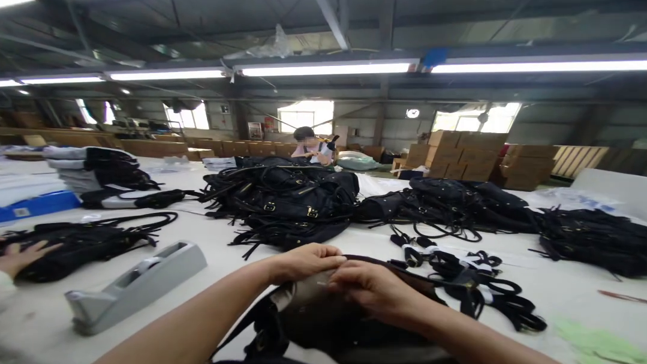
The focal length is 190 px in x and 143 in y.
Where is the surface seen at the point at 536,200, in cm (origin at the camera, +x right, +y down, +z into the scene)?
(143.8, 17.0, 115.9)

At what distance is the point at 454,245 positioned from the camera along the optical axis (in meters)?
0.632

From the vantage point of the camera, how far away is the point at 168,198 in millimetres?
979

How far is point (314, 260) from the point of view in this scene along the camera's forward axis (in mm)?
264

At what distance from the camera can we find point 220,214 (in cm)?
82.0

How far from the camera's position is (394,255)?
1.819 feet

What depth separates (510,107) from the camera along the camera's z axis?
23.859 feet

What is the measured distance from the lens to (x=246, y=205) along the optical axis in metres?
0.715

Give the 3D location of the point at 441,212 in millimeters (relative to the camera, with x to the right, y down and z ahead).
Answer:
(556, 191, 835)

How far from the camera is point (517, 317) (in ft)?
1.132

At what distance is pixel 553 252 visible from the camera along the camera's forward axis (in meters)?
0.592

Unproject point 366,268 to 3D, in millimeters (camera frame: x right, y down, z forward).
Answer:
(56, 150, 232)
